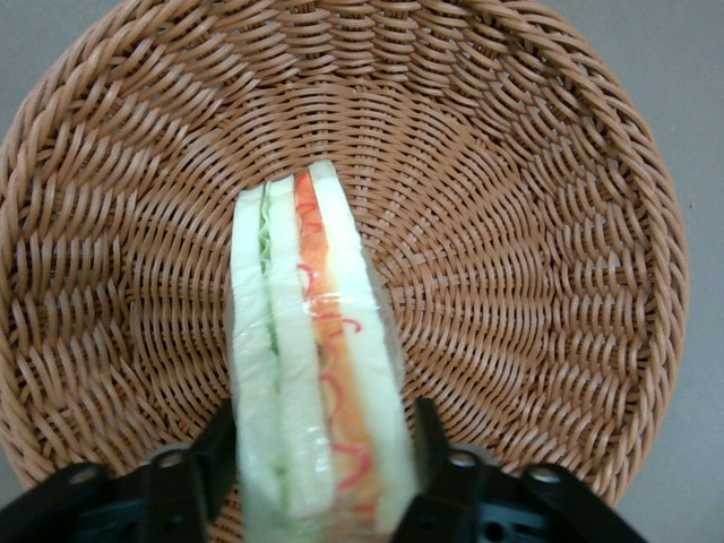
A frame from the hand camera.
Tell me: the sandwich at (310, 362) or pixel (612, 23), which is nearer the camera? Going with the sandwich at (310, 362).
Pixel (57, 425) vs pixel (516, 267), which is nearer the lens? It's pixel (57, 425).
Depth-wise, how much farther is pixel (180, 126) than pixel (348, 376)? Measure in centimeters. Around 6.5cm deeper.
